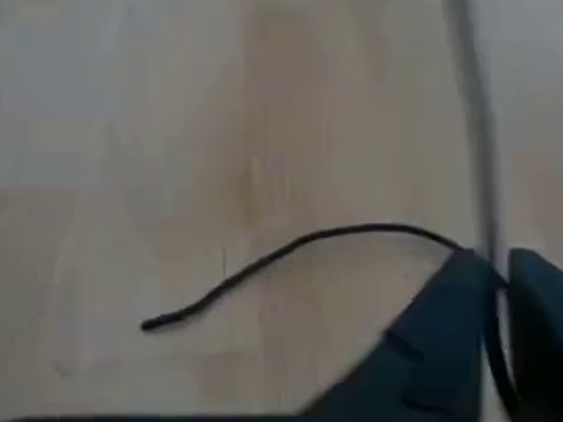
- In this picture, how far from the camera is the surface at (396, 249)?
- Seen from the camera, the surface at (396, 249) lies at a depth of 19.8 cm.
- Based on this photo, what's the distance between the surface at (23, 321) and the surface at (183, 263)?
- From the surface at (23, 321) to the surface at (183, 263) it is 4.0 cm.
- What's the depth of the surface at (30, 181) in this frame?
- The picture puts the surface at (30, 181) at a depth of 21.4 cm.
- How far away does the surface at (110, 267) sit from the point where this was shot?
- Relative to the camera, the surface at (110, 267) sits at a depth of 19.5 cm.
